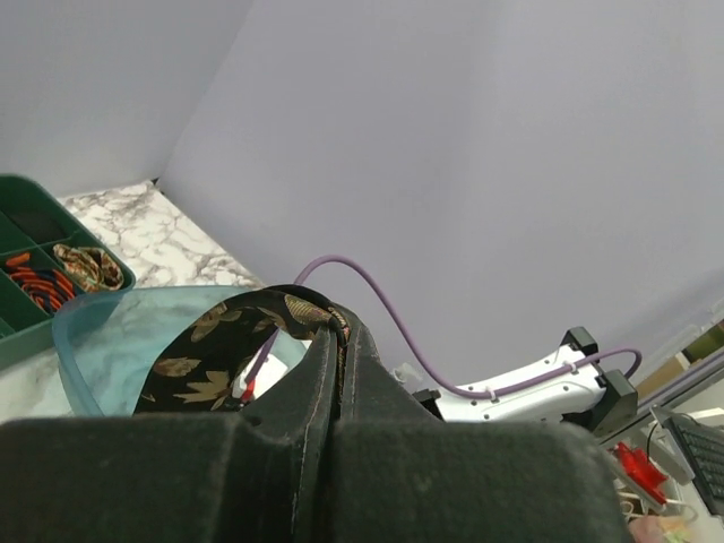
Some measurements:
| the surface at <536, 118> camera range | 30 inches |
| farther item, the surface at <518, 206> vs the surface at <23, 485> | the surface at <518, 206> |
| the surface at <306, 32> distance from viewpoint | 32 inches |
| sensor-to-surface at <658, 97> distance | 28 inches |
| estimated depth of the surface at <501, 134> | 31 inches |
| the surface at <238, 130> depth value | 35 inches |
